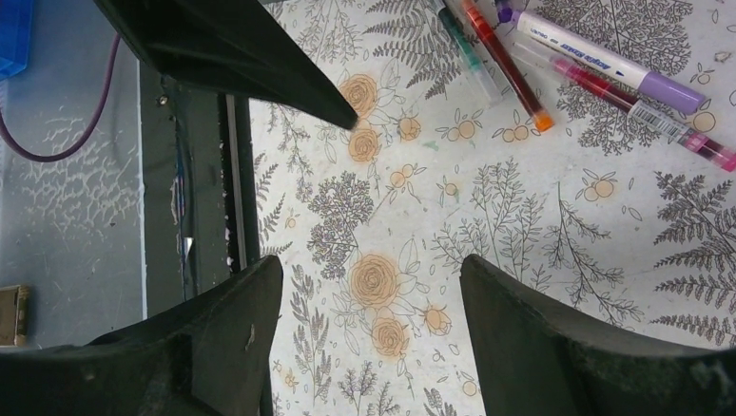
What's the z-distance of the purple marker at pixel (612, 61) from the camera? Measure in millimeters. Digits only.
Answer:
238
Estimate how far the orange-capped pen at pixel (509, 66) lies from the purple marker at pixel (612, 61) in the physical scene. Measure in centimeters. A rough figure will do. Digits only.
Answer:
6
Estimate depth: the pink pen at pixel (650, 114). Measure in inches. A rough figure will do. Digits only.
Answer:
9
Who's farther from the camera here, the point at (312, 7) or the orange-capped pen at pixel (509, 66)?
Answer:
point at (312, 7)
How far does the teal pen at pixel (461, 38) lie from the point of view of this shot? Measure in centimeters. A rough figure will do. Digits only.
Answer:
29
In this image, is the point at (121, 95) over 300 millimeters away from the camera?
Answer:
yep
